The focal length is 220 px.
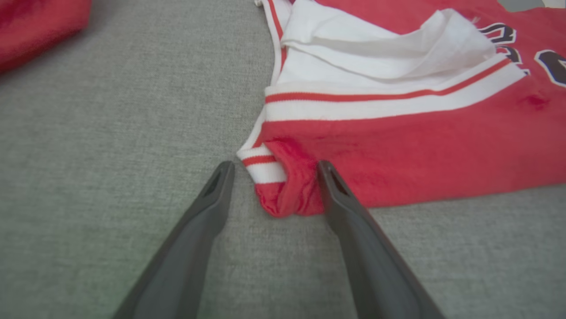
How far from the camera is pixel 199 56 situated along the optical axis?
0.131 meters

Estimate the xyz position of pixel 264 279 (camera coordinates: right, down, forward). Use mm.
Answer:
(-7, 47, 80)

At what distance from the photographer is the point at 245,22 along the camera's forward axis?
0.502 ft

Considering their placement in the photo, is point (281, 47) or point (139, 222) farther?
point (281, 47)

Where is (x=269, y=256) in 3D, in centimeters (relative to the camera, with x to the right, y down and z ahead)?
(-0.5, 4.0, 8.3)

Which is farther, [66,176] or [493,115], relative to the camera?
[493,115]

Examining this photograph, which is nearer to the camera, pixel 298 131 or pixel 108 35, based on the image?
pixel 298 131

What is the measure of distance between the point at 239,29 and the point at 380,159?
0.125 m

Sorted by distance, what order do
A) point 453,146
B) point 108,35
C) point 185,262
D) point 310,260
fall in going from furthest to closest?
point 108,35 > point 453,146 > point 310,260 > point 185,262

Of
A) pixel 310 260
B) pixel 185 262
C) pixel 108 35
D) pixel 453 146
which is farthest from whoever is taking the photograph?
pixel 108 35

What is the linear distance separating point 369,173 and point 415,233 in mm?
31

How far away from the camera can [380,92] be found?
0.115m

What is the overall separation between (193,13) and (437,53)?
0.162 metres

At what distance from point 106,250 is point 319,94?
0.110 metres

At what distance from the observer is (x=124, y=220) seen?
0.085 meters

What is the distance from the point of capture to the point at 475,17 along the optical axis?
189 mm

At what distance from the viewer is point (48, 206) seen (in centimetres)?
8.5

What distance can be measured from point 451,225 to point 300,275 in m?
0.072

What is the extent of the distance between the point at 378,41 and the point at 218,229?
13.3cm

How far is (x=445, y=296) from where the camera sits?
82mm

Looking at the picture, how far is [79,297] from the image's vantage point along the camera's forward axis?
0.073m

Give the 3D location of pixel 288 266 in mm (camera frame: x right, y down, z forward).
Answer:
(2, 43, 82)

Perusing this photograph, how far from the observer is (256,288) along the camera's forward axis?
7.8cm
